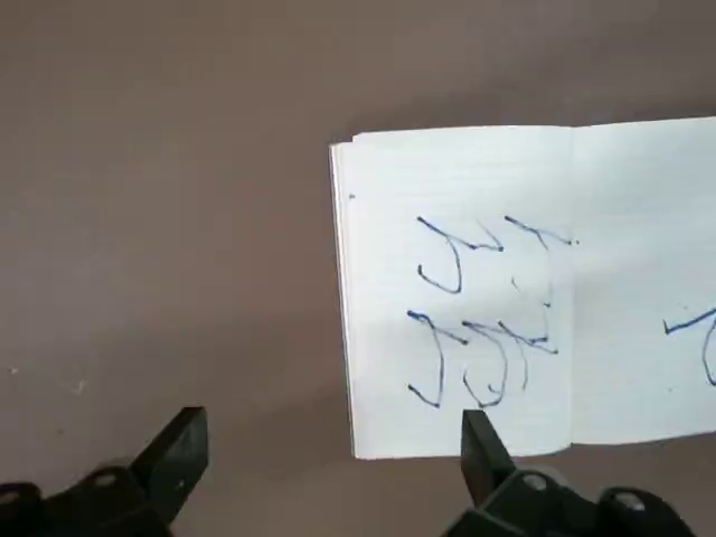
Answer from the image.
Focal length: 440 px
<question>What's the camera's distance to the point at <691, 22>? Answer in a sentence.</question>
<answer>From the look of it, the point at <691, 22> is 10.4 in from the camera.</answer>
<question>Which is farther from the spot the photo was taken from, the point at <106, 507> or the point at <220, 519>? Answer in a sentence.</question>
<answer>Comparing the point at <106, 507> with the point at <220, 519>, the object at greater depth is the point at <220, 519>.</answer>
<question>Can you tell how far the point at <356, 185> is from the camera? Answer in a sentence.</question>
<answer>The point at <356, 185> is at a depth of 10.7 in.</answer>
<question>Would you say the point at <286, 292> sits under 9 in away from the camera? Return a boolean.</question>
<answer>false</answer>
<question>How far is the point at <691, 22> away from the point at <286, 292>? Answer in a sentence.</question>
<answer>The estimated distance from the point at <286, 292> to the point at <691, 22> is 11.9 in.</answer>
